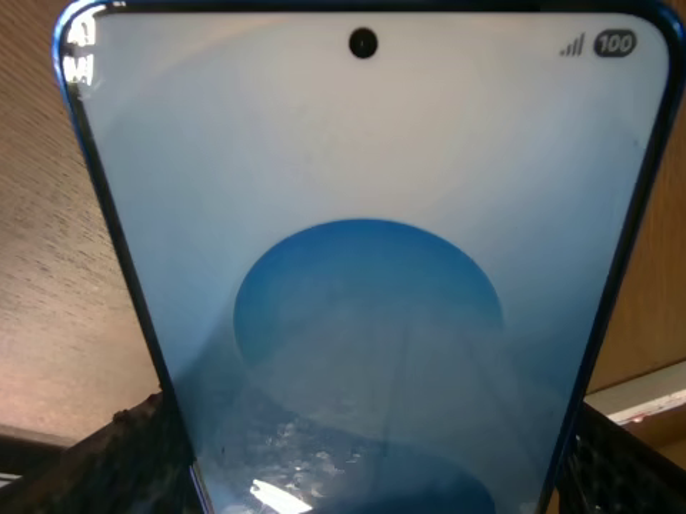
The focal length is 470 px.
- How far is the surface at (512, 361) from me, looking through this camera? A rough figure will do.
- About 3 inches.
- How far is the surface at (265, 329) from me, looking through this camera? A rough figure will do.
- About 3 inches.
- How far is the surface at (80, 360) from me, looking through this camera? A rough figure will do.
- About 10 inches.
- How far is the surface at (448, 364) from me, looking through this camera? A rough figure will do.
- About 3 inches.
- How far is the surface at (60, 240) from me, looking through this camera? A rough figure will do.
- About 8 inches.
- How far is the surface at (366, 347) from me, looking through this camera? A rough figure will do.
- About 3 inches.
